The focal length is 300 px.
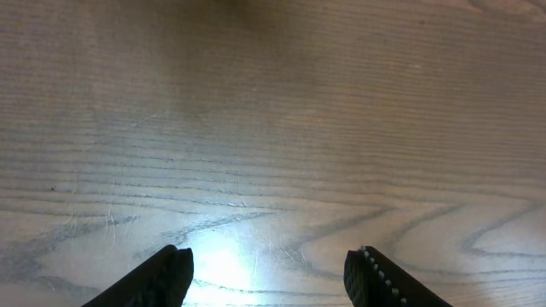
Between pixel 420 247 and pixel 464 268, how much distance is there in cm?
6.7

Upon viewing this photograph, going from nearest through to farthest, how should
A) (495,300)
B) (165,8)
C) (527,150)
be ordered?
(165,8), (527,150), (495,300)

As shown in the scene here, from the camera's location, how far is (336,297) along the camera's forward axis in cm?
27.7

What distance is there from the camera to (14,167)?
0.635ft

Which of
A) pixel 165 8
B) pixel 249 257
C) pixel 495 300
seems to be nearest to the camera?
pixel 165 8

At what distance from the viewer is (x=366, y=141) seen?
258mm

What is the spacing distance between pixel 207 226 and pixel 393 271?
0.183m

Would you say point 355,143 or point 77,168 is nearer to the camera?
point 77,168

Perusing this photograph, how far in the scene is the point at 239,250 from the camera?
0.245 metres

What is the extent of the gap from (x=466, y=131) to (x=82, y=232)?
34.0cm

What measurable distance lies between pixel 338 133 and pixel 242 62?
3.82 inches

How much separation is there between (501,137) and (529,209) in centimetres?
9.6

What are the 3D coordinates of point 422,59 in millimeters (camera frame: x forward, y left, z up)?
(258, -129, 81)

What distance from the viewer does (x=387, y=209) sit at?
27.5 centimetres

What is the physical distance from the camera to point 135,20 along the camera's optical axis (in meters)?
0.198

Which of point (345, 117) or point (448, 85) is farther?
point (448, 85)

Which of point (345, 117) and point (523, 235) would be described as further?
point (523, 235)

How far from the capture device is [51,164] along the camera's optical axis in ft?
0.653

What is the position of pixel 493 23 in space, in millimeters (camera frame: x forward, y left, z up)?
(271, -200, 118)

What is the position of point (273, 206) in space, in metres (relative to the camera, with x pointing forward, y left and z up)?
(0.246, -0.001, -0.044)

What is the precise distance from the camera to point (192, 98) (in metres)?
0.215

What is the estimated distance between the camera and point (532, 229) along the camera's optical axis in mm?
329

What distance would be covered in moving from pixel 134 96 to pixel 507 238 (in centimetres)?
39.2
